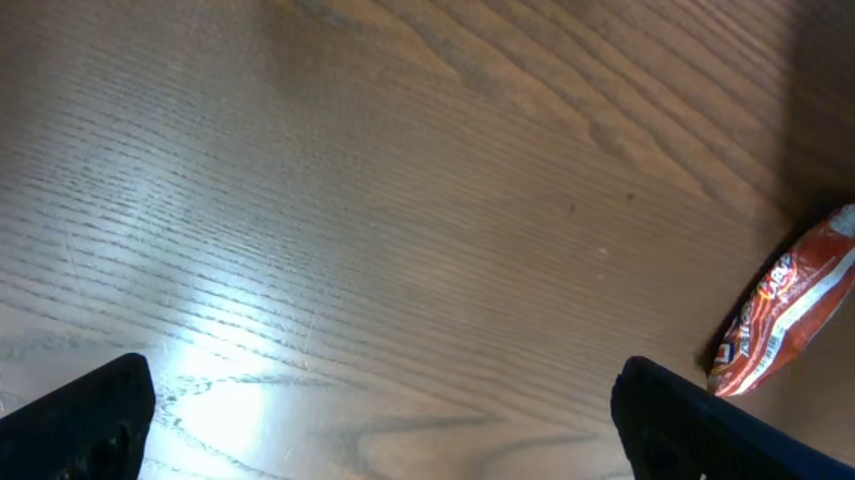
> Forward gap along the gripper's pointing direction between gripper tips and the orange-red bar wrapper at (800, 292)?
about 19 centimeters
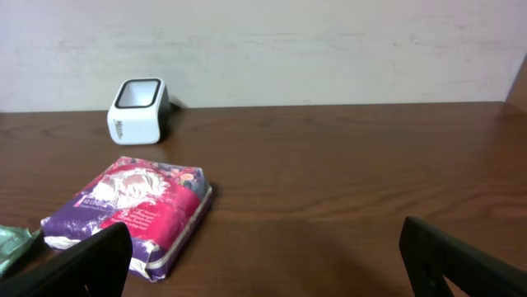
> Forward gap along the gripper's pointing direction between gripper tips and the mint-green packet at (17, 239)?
about 12 centimeters
